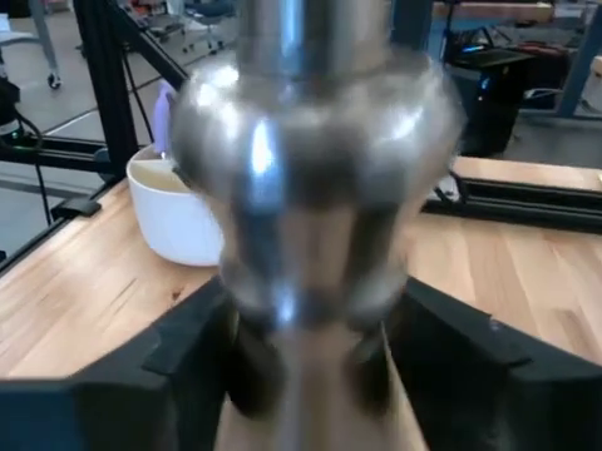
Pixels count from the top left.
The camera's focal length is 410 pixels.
* **lens-to-pixel (179, 264) distance:** 40.5 centimeters.
* **closer to viewer pixel (295, 263) vs pixel (549, 109):** Pixel (295, 263).
* **camera proximity pixel (585, 296) vs pixel (442, 372):** Pixel (442, 372).
* **further back: pixel (484, 120) or pixel (406, 204):** Pixel (484, 120).
